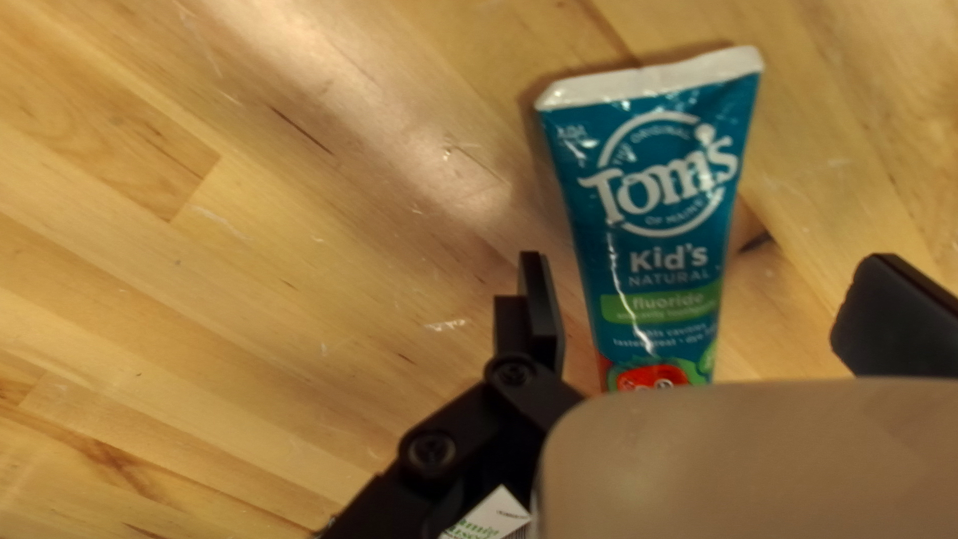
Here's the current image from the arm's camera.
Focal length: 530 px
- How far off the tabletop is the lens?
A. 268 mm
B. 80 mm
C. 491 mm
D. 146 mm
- D.
